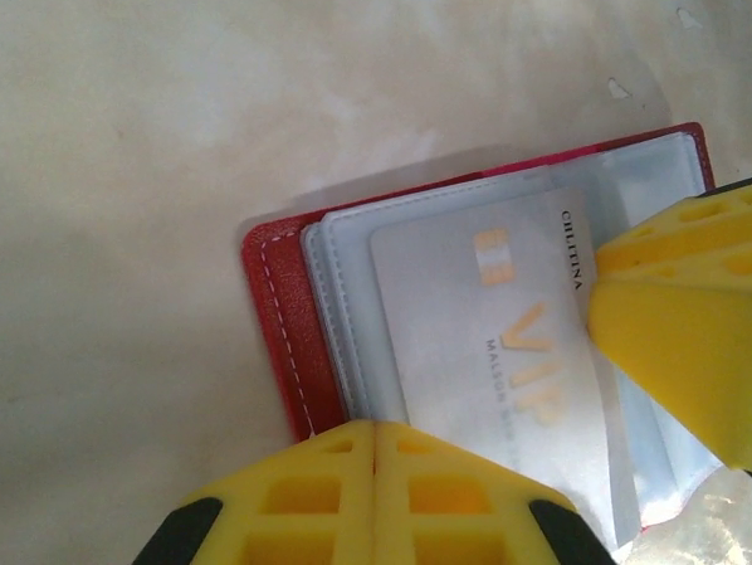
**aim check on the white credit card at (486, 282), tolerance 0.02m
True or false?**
False.

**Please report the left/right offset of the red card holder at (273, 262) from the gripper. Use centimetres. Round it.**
2cm left.

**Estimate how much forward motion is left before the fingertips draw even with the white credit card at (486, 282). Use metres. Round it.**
0.02m.

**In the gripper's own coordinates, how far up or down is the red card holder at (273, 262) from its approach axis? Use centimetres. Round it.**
3cm up.

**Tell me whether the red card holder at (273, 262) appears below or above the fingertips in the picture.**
Above.

